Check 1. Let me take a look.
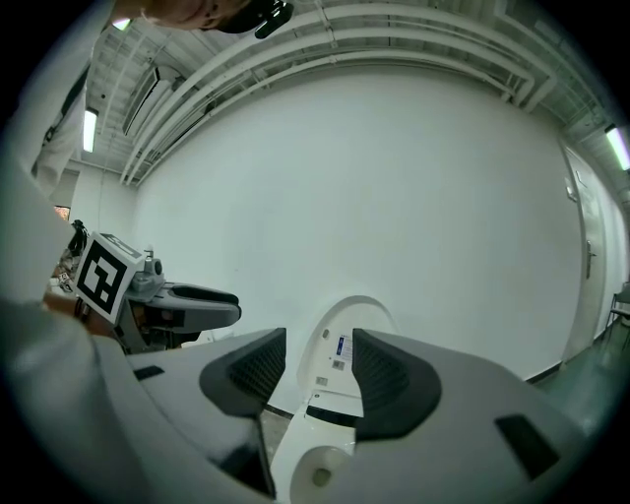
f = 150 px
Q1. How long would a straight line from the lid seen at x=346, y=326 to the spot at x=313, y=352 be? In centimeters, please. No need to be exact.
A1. 19 centimeters

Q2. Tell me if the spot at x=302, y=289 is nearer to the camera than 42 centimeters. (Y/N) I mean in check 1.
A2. N

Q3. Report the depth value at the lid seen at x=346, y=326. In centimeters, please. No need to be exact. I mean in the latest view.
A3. That's 57 centimeters.

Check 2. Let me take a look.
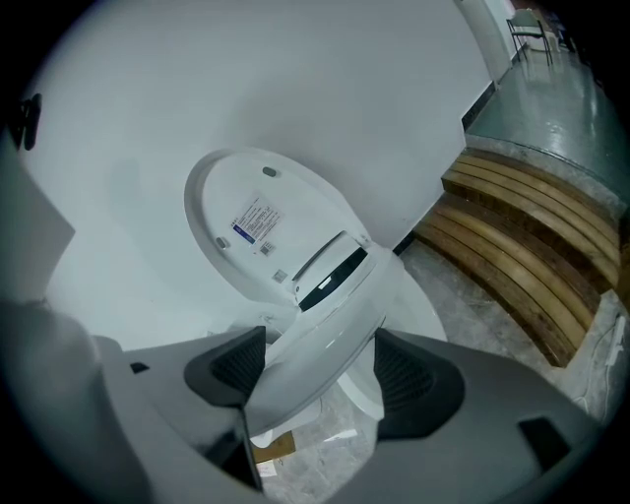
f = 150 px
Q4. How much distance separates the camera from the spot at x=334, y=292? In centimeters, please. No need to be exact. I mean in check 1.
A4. It's about 66 centimeters away.

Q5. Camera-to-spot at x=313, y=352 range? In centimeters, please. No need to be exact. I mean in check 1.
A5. It's roughly 57 centimeters from the lens.

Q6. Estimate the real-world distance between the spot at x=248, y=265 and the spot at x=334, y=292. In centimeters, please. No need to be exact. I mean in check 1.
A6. About 51 centimeters.

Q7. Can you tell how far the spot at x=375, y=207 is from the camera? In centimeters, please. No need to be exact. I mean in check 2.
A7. Looks like 63 centimeters.

